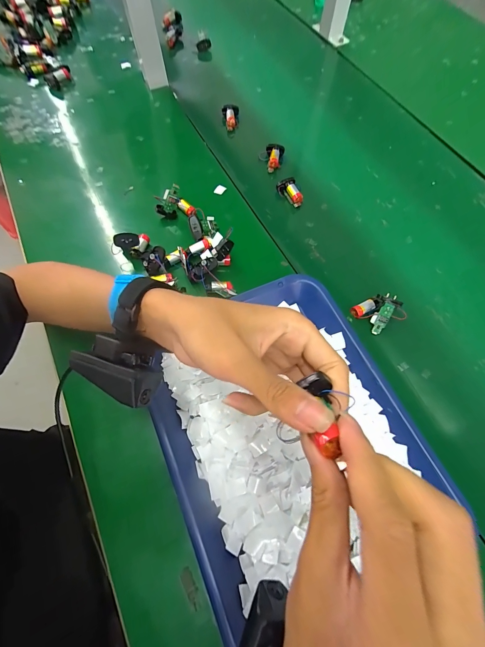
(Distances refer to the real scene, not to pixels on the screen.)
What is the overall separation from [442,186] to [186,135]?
468 mm

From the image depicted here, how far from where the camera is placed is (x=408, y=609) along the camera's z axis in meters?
0.090

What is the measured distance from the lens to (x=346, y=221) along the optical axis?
18.27 inches

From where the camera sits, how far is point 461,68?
616 millimetres

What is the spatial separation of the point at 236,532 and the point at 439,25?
43.17 inches

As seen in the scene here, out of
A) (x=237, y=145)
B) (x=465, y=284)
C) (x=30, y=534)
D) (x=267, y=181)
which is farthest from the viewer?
(x=237, y=145)

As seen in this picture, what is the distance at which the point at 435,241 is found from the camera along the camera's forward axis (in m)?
0.447

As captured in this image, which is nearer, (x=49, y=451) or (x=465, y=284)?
(x=49, y=451)

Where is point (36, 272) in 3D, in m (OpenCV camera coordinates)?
(-0.212, -0.052, 0.292)

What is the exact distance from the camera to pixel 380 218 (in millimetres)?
464

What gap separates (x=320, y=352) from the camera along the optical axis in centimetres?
18.0

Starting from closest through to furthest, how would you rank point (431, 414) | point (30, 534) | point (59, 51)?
point (30, 534), point (431, 414), point (59, 51)

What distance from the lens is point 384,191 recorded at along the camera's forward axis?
1.602 ft

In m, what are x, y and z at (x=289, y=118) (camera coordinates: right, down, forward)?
(0.093, -0.407, 0.562)

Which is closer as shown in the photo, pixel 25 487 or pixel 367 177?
pixel 25 487

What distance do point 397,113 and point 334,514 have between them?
2.502 ft

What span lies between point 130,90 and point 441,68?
2.209 feet

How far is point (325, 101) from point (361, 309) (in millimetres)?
494

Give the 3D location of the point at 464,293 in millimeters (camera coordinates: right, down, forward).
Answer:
(322, -43, 410)

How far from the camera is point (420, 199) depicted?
1.573 feet

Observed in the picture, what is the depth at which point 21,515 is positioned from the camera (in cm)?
24.6

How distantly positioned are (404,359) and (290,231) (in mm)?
252

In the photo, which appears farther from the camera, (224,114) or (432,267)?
(224,114)
